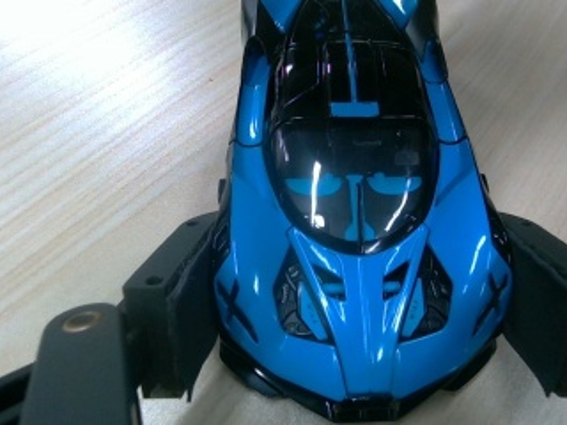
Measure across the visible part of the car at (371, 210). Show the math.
Real span ≈ 5.8 cm
Edge pixels: (220, 210), (495, 210)
Span in the image = 495 - 220 = 275 px
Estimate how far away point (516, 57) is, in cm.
15.5
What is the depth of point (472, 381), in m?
0.094
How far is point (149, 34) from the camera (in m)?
0.161
